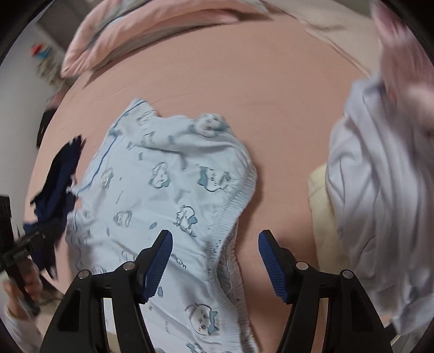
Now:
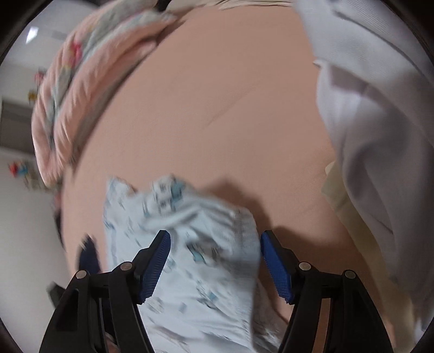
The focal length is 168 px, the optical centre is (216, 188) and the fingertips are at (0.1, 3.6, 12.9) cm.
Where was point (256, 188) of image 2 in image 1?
[263, 161]
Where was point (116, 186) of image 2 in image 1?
[143, 105]
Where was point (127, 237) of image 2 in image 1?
[128, 148]
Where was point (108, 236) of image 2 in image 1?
[107, 142]
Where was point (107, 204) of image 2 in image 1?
[124, 116]
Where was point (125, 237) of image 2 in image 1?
[126, 148]
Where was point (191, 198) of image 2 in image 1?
[230, 136]
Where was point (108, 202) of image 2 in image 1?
[126, 115]
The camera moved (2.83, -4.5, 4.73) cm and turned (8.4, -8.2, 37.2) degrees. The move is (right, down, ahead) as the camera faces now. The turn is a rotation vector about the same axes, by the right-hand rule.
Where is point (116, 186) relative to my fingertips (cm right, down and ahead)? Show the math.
Match in image 1: (143, 105)
Lens distortion: too large to triangulate
Estimated depth ≈ 28.4 cm
Right of the camera ≈ -19.5 cm
Down from the camera ≈ -0.5 cm
Offset = (right, down, depth) − fingertips = (-19.5, -0.5, 28.4) − (0.1, 3.6, 12.9) = (-19.6, -4.1, 15.5) cm
Between the fingers? no
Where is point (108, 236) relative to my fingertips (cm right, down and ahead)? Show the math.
Match in image 1: (107, 142)
Lens distortion: large, but it has little effect on this depth
Without the rotation = (107, 142) rotated by (-8.4, 8.2, -37.2) degrees = (139, 230)
Disparity in x = 139 − 108 = 31 px
Pixels from centre = 139 − 216 = -77 px
Depth = (focal length × move right − pixels from centre × move ahead) ÷ disparity = (168 × 2.83 − (-77) × 4.73) ÷ 31 = (475.44 − (-364.21)) ÷ 31 = 839.65 ÷ 31 = 27.1 cm
Right of the camera ≈ -21.5 cm
Down from the camera ≈ 9.4 cm
Offset = (right, down, depth) − fingertips = (-21.5, 9.4, 27.1) − (0.1, 3.6, 12.9) = (-21.6, 5.8, 14.2) cm
Between the fingers? no
